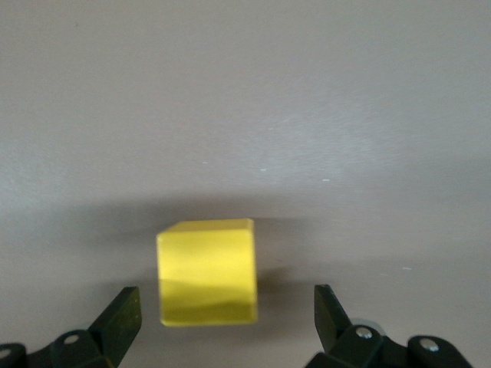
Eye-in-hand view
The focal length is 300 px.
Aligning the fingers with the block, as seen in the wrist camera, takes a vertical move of 0.015 metres up.
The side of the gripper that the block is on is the left.
